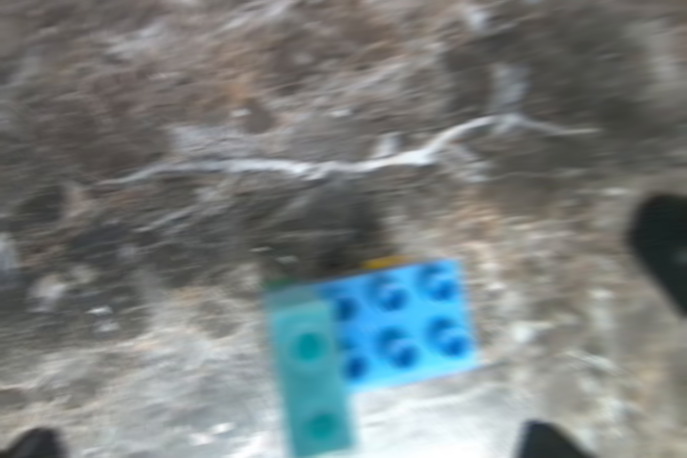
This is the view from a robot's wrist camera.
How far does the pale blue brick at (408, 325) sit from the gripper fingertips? 6.5 cm
